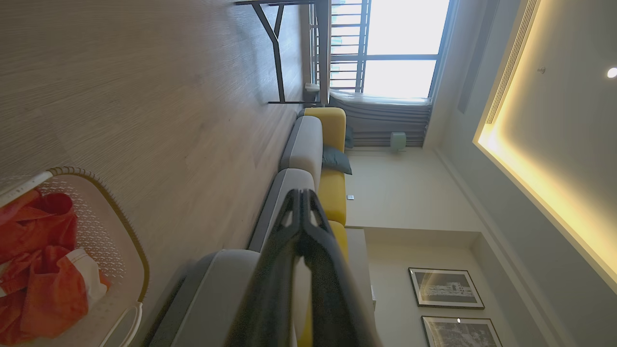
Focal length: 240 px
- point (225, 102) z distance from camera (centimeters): 108.3
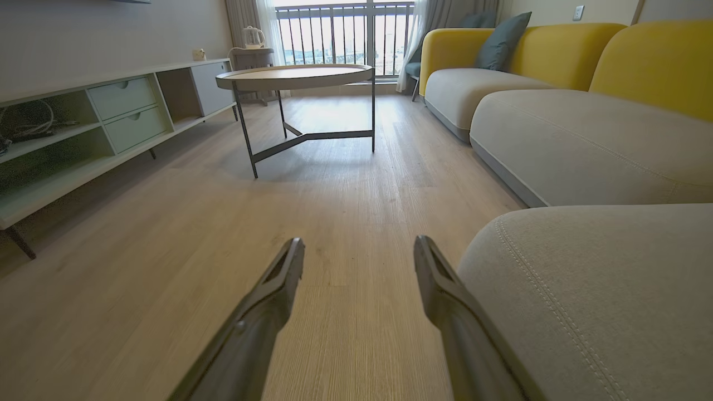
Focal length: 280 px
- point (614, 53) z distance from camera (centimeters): 113.5
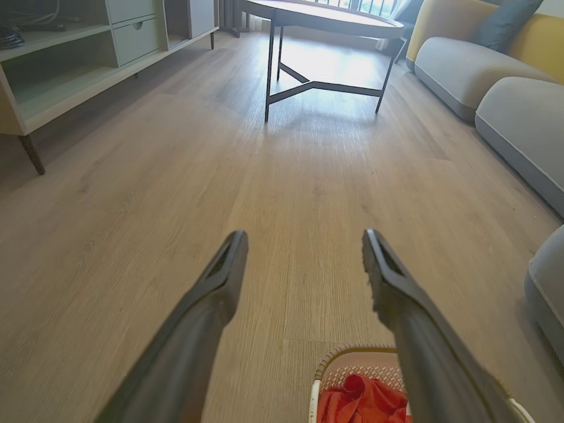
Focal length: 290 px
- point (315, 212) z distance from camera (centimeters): 89.7
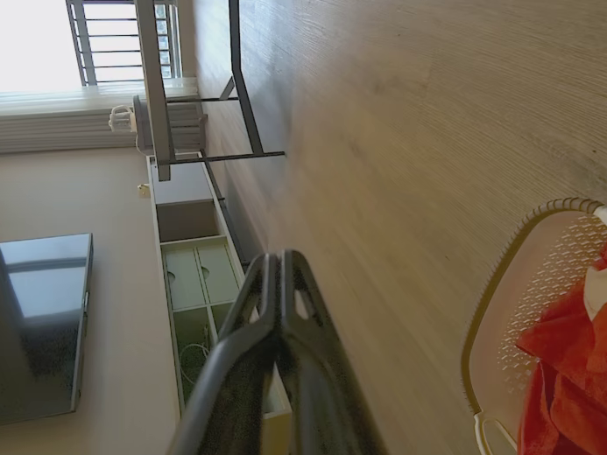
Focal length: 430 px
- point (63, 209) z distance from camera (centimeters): 269.9
